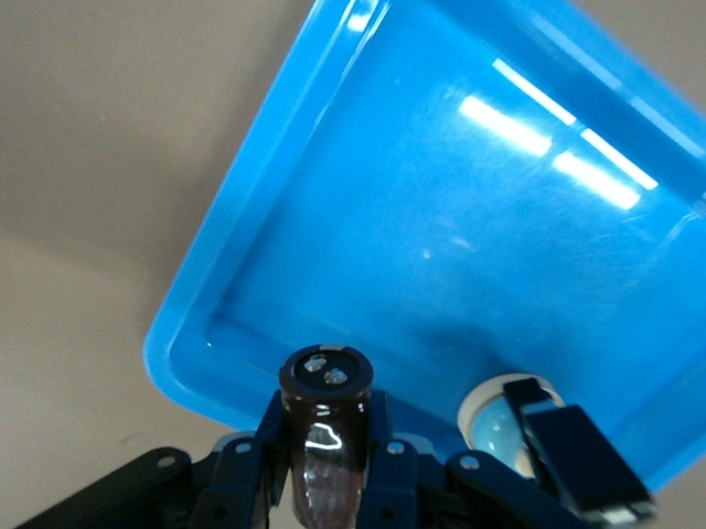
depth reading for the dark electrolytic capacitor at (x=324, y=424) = 13 cm
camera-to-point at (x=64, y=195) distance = 22 cm
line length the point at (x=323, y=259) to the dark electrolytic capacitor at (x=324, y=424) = 12 cm
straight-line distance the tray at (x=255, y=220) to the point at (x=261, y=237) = 2 cm
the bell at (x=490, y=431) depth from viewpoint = 25 cm
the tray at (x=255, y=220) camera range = 21 cm
